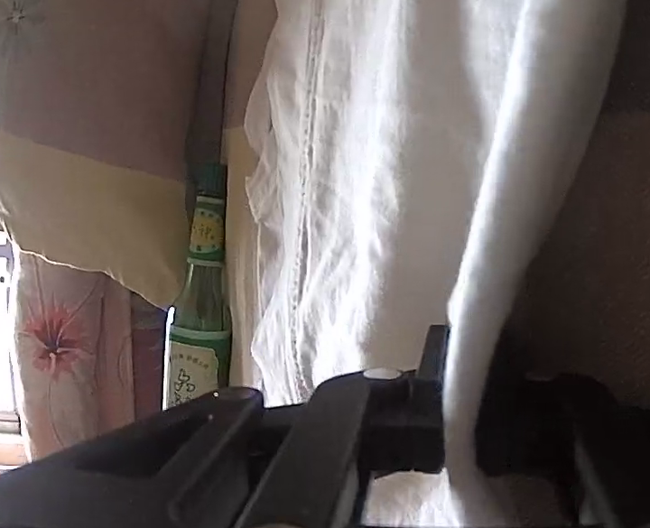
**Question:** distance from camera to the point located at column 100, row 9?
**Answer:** In camera coordinates, the point located at column 100, row 9 has a depth of 45.3 cm.

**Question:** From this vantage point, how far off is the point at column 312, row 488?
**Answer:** Measured from the camera, the point at column 312, row 488 is 7.5 cm away.

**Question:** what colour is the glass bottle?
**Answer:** green

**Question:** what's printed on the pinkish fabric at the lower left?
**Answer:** it has a flower with thin, spread-out petals on it.

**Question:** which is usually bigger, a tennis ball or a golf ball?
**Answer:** a tennis ball

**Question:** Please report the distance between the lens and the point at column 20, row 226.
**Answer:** Relative to the camera, the point at column 20, row 226 sits at a depth of 55.4 cm.

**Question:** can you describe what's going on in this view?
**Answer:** a black gripper is at the bottom of the view, with a strip of white cloth hanging down by its jaws. behind it there's more white fabric, a glass bottle with labels, and some patterned cloth on the left. bright light is coming in at the left edge.

